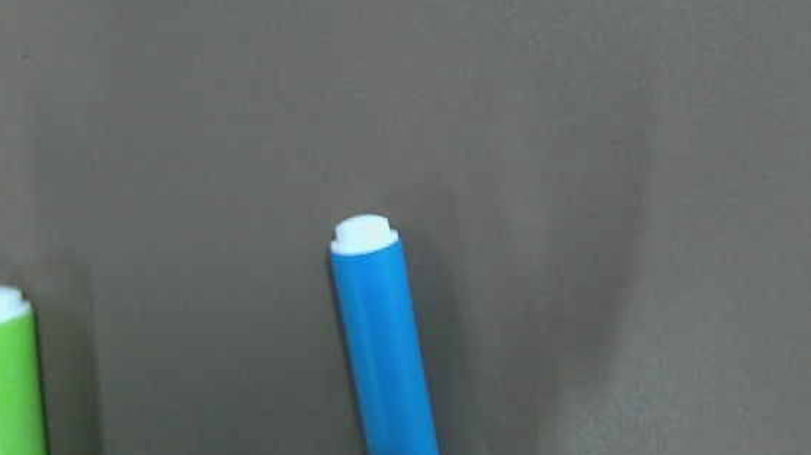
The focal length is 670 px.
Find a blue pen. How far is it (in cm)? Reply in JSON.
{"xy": [368, 263], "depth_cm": 14.5}
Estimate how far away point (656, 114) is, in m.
0.15
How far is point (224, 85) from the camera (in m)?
0.16
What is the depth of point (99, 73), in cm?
15.9
